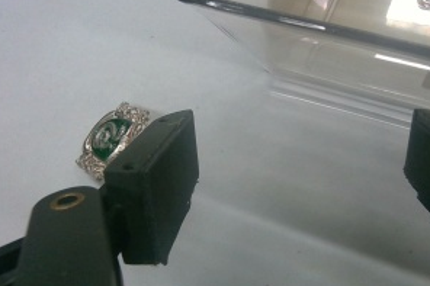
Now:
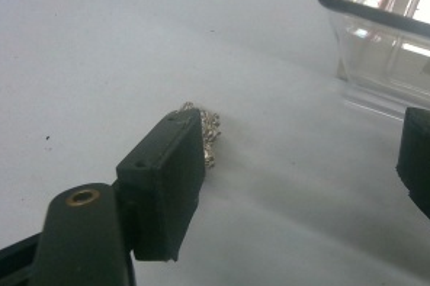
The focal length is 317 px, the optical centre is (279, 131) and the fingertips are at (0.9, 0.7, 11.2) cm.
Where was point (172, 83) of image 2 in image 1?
[112, 87]
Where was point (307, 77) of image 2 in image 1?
[236, 73]
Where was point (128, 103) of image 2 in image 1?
[71, 108]
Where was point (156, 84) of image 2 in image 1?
[97, 89]
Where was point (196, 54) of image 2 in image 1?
[136, 59]
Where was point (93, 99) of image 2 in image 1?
[37, 106]
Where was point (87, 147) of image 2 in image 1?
[31, 151]
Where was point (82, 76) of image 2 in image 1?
[27, 85]
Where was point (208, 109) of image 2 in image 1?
[145, 108]
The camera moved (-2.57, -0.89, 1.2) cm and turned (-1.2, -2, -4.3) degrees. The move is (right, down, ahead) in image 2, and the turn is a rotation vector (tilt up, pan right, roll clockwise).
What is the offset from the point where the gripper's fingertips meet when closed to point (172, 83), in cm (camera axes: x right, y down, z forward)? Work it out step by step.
Match in image 1: (112, 87)
Lens distortion: small
With the camera's turn undone = (112, 87) rotated by (1.2, 2, 4.3) degrees = (129, 69)
Disparity in x = 129 - 172 = -43 px
Pixels from centre = 129 - 279 = -150 px
Depth = (focal length * move right - pixels from centre * move ahead) / disparity = (317 * (-2.57) - (-150) * 1.2) / (-43) = (-814.69 - (-180)) / (-43) = -634.69 / (-43) = 14.8 cm
Right of the camera = (x - centre x) * depth / focal length = (172 - 279) * 14.8 / 317 = -5.0 cm
Down from the camera = (y - centre y) * depth / focal length = (83 - 131) * 14.8 / 317 = -2.2 cm
From the fingertips = (right, down, depth) - fingertips = (-5.0, -2.2, 14.8) - (0.9, 0.7, 11.2) = (-5.9, -2.9, 3.6) cm
Between the fingers? no
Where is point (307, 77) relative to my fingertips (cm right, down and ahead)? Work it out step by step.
Match in image 1: (236, 73)
Lens distortion: small
With the camera's turn undone = (236, 73) rotated by (1.2, 2, 4.3) degrees = (252, 64)
Disparity in x = 252 - 307 = -55 px
Pixels from centre = 252 - 279 = -27 px
Depth = (focal length * move right - pixels from centre * move ahead) / disparity = (317 * (-2.57) - (-27) * 1.2) / (-55) = (-814.69 - (-32.4)) / (-55) = -782.29 / (-55) = 14.2 cm
Right of the camera = (x - centre x) * depth / focal length = (307 - 279) * 14.2 / 317 = 1.3 cm
Down from the camera = (y - centre y) * depth / focal length = (77 - 131) * 14.2 / 317 = -2.4 cm
From the fingertips = (right, down, depth) - fingertips = (1.3, -2.4, 14.2) - (0.9, 0.7, 11.2) = (0.4, -3.1, 3.0) cm
Between the fingers? no
